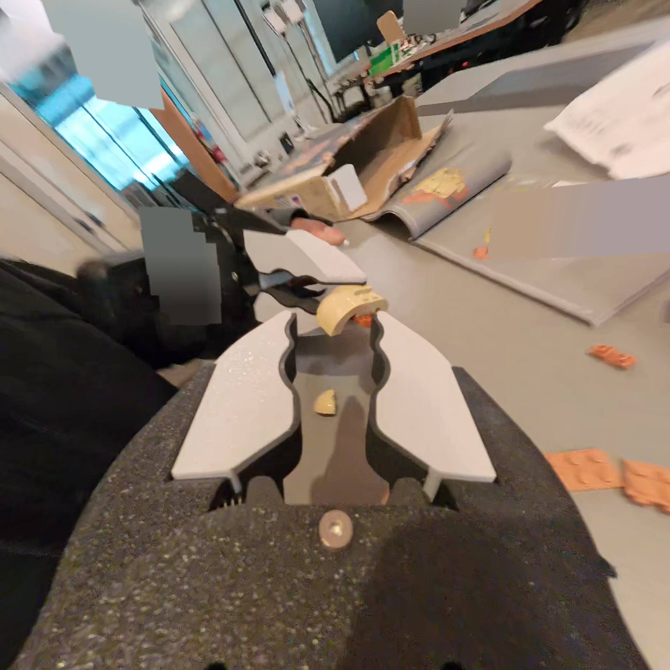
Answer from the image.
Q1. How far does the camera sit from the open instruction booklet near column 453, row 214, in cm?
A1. Roughly 30.6 cm.

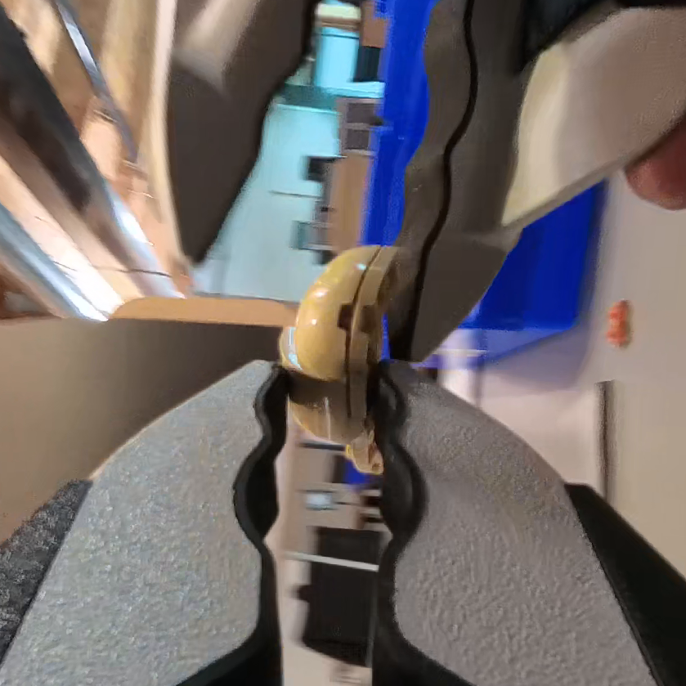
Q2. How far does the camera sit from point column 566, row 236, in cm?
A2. Roughly 30.8 cm.

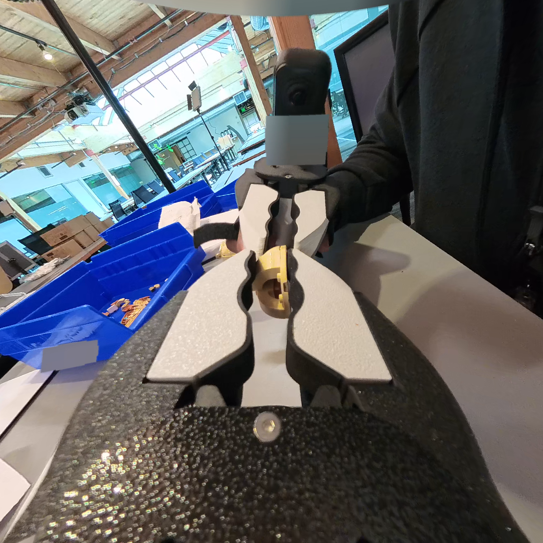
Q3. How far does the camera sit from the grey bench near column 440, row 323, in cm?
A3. Roughly 17.9 cm.

